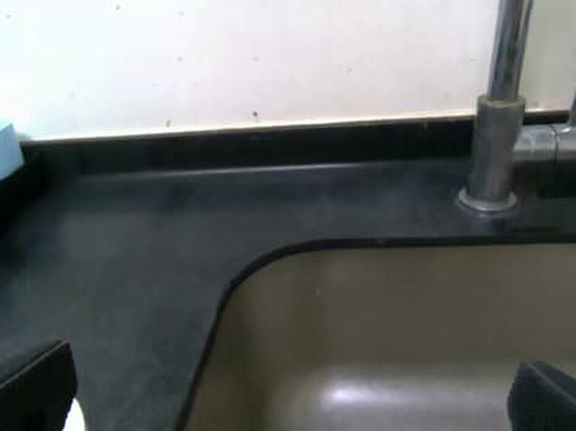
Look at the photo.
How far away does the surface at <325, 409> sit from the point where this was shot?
0.318 m.
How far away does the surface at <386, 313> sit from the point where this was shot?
0.330 m.
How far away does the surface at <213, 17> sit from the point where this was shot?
0.444 m.
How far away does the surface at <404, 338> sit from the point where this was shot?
0.334 m.
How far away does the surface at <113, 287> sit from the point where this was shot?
0.343 m.
